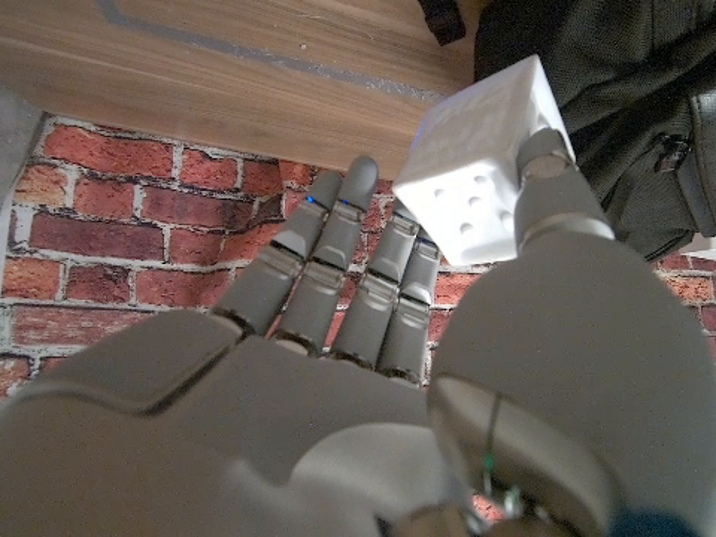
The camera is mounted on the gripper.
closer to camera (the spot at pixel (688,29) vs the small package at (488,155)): the small package at (488,155)
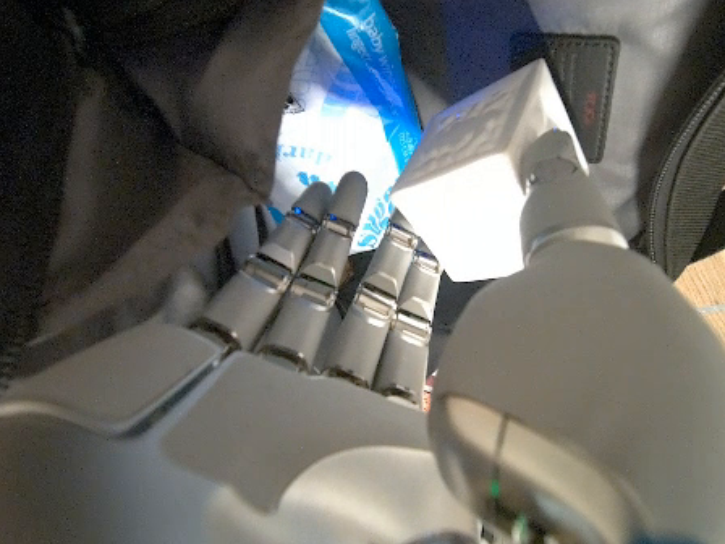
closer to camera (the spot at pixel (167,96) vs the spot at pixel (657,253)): the spot at pixel (167,96)
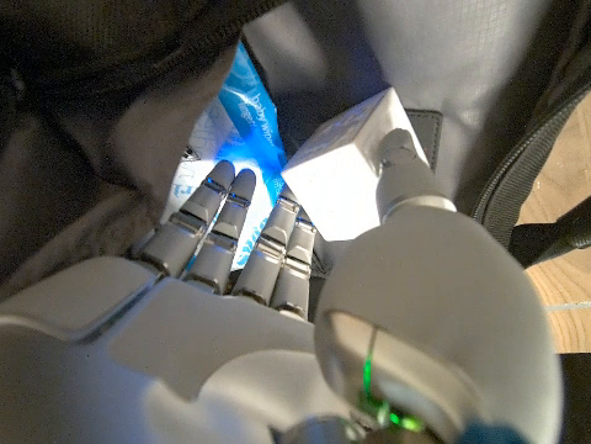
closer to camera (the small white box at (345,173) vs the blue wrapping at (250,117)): the small white box
